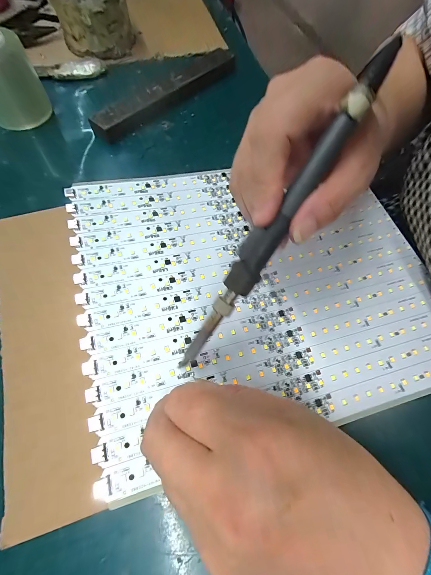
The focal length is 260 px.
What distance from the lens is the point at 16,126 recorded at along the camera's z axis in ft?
1.009

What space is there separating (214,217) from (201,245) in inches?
1.32

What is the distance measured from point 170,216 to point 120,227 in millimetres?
44

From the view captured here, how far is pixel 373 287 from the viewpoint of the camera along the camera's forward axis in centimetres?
22.2

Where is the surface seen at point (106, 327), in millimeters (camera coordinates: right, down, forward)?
(-79, 30, 185)

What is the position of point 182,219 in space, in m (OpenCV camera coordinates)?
(-0.030, -0.059, 0.239)

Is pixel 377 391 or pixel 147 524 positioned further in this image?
pixel 377 391

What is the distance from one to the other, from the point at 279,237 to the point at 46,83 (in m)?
0.385

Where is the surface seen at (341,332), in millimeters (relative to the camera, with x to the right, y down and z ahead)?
(97, 37, 201)

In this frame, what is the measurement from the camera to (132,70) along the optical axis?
36.2 cm

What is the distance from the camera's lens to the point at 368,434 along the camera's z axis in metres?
0.168

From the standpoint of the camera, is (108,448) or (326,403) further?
(326,403)

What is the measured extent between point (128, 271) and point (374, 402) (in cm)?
20.6

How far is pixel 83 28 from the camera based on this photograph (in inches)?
13.18

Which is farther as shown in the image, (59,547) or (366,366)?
(366,366)

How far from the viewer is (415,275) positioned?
22.7 centimetres

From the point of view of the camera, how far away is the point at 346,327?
0.667 feet

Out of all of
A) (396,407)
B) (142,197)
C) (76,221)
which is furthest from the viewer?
(142,197)

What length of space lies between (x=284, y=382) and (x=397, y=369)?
0.286 feet

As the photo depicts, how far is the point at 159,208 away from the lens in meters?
0.242

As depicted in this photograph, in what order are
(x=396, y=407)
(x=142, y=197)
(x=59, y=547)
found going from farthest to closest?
1. (x=142, y=197)
2. (x=396, y=407)
3. (x=59, y=547)

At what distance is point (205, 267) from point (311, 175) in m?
0.106

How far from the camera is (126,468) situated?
14.6 cm
